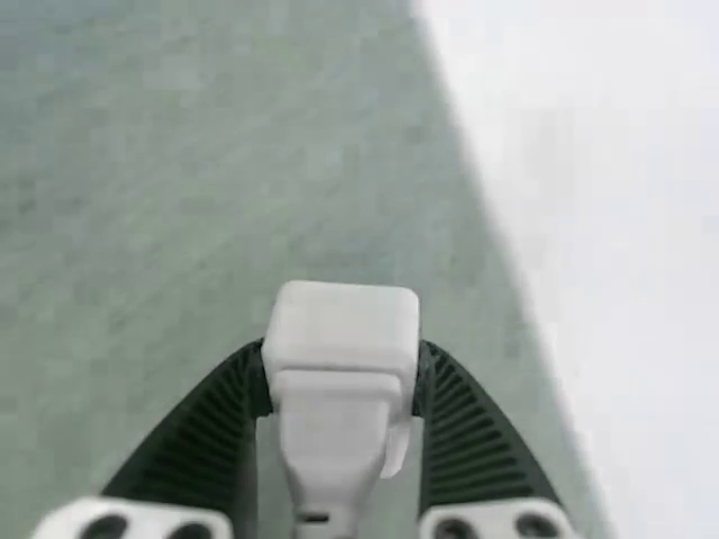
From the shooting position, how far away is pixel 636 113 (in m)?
0.257

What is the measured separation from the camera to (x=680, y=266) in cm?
28.4

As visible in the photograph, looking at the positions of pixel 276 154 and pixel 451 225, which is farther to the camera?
pixel 451 225

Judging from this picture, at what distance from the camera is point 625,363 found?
340 mm

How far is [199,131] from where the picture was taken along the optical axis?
233mm

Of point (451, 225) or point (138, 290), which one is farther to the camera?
point (451, 225)

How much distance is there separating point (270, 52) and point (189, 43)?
0.137ft

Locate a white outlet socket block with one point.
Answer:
(339,337)

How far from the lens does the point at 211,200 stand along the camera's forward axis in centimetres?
23.6

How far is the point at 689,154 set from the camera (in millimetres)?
251

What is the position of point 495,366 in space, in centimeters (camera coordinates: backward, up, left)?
(-37.3, -7.1, -9.3)

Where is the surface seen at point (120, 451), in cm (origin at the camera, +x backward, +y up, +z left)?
(-20.7, -7.4, 10.2)

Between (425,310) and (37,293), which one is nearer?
(37,293)

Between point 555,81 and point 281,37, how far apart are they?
14.7cm

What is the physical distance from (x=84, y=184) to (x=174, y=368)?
8.5 centimetres

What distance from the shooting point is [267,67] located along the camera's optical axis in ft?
0.842

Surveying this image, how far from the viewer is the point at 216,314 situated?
0.236m

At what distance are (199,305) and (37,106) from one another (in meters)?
0.100
